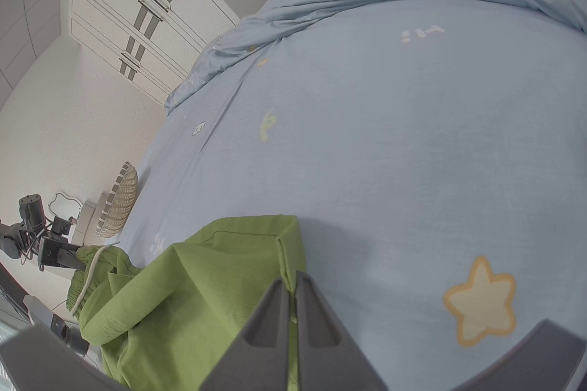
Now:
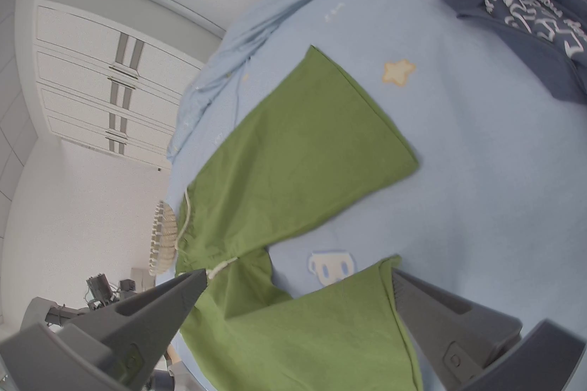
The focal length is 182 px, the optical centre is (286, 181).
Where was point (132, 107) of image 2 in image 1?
[153, 38]
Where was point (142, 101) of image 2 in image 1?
[165, 36]
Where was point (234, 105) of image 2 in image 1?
[231, 96]
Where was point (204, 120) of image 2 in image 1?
[206, 89]
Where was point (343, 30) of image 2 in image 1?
[429, 81]
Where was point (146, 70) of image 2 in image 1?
[180, 5]
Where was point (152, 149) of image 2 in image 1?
[160, 87]
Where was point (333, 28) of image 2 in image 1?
[411, 64]
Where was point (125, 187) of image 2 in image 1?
[122, 113]
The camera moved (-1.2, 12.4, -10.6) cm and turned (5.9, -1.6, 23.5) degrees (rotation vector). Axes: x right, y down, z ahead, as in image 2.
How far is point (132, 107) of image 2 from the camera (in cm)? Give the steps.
Same point in image 1: (153, 38)
Lens distortion: too large to triangulate
Depth by eye ≈ 115.4 cm
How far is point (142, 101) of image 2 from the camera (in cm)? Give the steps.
Same point in image 1: (165, 36)
Lens distortion: too large to triangulate
Depth by eye ≈ 113.9 cm
